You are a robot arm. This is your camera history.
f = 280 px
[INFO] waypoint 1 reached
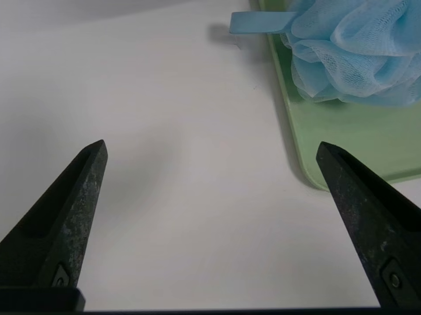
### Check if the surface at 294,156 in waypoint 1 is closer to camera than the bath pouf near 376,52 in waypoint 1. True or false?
False.

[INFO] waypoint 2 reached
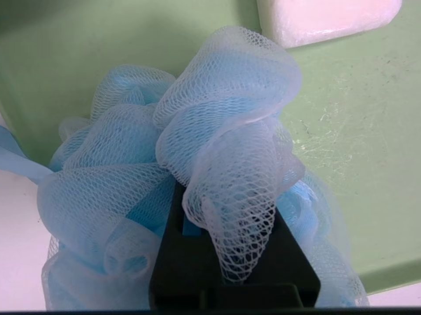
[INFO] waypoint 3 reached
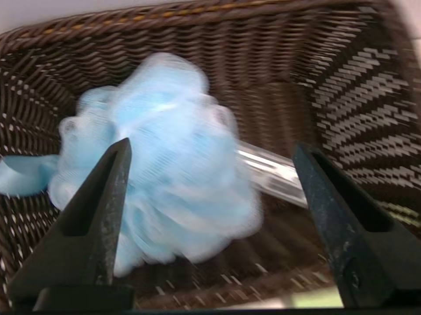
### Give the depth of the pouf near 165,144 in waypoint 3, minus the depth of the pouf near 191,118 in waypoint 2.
4.6 cm.

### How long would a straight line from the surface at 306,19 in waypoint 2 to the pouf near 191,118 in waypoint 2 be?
Roughly 6.8 cm.

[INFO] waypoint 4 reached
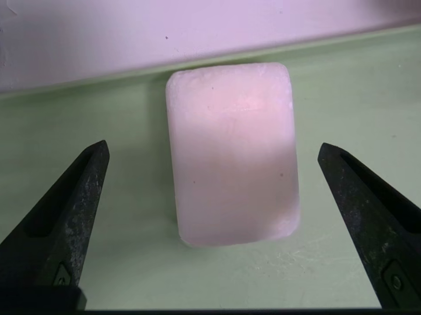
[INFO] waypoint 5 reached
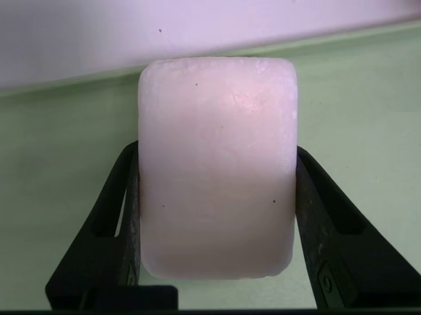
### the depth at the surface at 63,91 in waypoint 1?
Roughly 27.8 cm.

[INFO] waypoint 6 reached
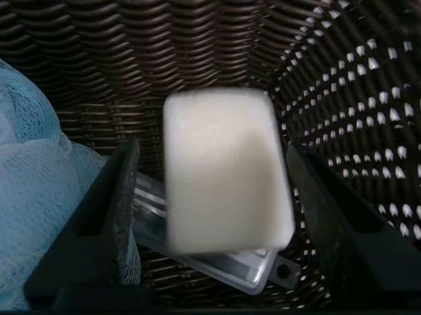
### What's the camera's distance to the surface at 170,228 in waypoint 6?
Roughly 14.9 cm.

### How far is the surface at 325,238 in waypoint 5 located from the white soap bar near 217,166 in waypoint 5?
Roughly 4.6 cm.

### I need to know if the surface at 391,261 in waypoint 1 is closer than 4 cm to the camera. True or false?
False.

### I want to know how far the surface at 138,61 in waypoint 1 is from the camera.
Roughly 28.5 cm.

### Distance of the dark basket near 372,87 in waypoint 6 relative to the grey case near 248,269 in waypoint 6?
Roughly 10.9 cm.

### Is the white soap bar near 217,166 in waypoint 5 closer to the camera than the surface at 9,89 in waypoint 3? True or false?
True.

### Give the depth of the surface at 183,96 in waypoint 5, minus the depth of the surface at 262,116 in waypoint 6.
-5.1 cm.

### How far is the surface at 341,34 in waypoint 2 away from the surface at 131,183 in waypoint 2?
Roughly 12.1 cm.

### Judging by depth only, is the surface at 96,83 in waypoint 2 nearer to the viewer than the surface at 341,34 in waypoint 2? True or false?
False.

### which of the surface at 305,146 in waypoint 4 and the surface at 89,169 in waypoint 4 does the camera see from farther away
The surface at 305,146 in waypoint 4.

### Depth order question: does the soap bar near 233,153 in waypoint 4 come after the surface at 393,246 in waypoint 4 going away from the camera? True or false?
True.

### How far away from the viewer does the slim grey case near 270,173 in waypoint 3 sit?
Roughly 25.8 cm.

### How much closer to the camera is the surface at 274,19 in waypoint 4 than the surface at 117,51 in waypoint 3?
4.7 cm.

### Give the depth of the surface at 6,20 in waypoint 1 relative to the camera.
Roughly 28.5 cm.

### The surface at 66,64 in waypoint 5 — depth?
Roughly 13.2 cm.

